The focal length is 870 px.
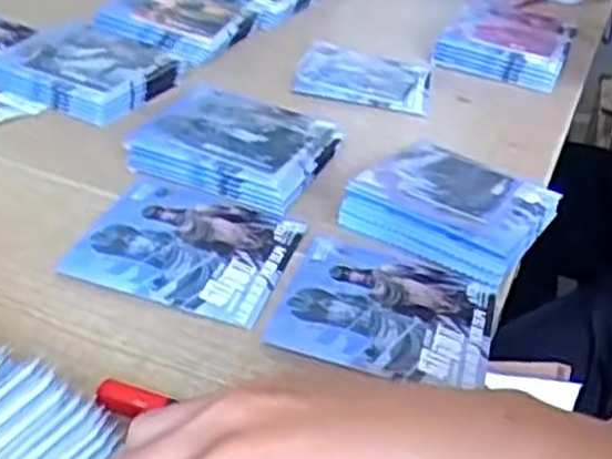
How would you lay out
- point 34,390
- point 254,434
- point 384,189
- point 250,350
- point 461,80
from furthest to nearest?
point 461,80 > point 384,189 > point 250,350 > point 34,390 > point 254,434

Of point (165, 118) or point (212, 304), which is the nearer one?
point (212, 304)

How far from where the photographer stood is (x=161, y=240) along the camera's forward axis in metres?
0.607

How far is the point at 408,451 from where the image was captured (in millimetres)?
273

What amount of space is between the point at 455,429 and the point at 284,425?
0.056m

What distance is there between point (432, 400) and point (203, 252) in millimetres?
335

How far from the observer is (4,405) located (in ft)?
1.274

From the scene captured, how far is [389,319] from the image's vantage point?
0.553 meters

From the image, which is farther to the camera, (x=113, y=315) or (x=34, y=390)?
(x=113, y=315)

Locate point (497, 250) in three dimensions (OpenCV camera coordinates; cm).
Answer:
(13.5, 1.4, 60.8)

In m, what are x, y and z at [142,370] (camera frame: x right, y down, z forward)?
(-0.095, 0.082, 0.508)

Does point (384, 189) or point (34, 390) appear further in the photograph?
point (384, 189)

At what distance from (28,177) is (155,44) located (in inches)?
10.86

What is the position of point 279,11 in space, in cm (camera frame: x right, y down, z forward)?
(-3.3, -27.8, 110.5)

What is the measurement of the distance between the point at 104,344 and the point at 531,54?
68.8 cm

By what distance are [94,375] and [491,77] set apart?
2.100 feet

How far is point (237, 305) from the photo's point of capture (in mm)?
559

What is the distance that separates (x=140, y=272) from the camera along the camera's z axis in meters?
0.573

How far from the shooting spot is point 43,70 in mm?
807

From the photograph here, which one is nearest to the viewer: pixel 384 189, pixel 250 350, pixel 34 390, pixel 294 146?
pixel 34 390

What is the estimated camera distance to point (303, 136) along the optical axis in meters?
0.738

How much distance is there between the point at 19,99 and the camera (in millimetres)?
803

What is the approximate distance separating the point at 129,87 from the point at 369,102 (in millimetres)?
245
